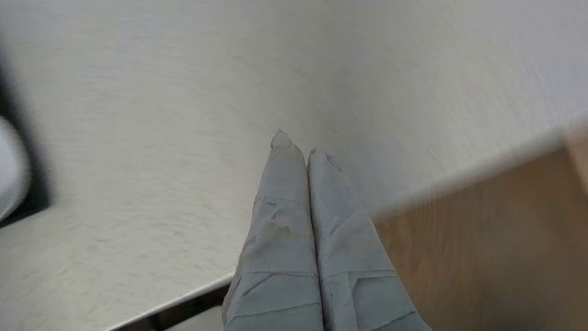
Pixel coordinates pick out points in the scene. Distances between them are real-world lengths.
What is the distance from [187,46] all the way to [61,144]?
5.52 inches

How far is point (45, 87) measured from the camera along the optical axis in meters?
0.336

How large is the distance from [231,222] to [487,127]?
235 millimetres

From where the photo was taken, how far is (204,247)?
1.101ft

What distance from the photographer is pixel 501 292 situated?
49.76 inches

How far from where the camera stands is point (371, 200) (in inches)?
13.40

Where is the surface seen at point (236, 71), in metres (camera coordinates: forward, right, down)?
(0.342, -0.050, -0.081)

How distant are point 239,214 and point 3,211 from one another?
7.58 inches

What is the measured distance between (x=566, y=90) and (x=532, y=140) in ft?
0.173

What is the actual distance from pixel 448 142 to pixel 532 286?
3.930 ft

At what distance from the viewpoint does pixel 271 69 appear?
343 millimetres

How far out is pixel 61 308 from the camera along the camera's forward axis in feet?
1.061

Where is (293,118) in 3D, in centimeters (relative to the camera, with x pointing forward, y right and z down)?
(34.2, -0.2, -4.0)

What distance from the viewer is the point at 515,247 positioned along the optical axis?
50.60 inches

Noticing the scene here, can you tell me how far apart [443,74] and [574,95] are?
11.4 centimetres

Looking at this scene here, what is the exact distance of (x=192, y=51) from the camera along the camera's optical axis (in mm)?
342

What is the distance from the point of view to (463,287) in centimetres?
125.6

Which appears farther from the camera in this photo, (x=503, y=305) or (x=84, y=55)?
(x=503, y=305)

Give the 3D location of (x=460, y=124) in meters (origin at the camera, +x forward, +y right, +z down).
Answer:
(0.346, 0.141, -0.034)

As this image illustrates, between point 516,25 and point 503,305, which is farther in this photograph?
point 503,305
